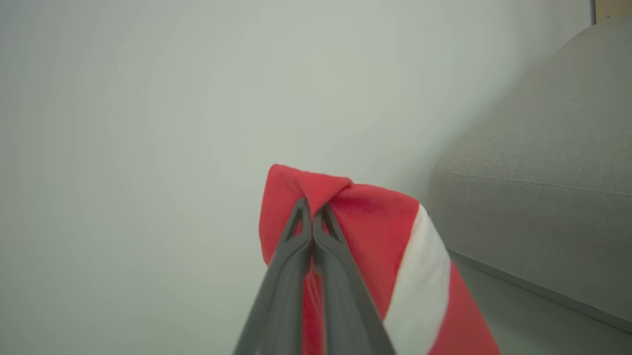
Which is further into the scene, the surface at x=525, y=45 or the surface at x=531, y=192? The surface at x=525, y=45
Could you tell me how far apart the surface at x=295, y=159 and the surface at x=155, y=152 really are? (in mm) 317 mm
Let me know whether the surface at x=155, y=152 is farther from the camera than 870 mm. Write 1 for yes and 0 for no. 0
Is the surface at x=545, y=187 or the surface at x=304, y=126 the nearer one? The surface at x=545, y=187
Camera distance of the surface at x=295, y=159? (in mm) 634 mm
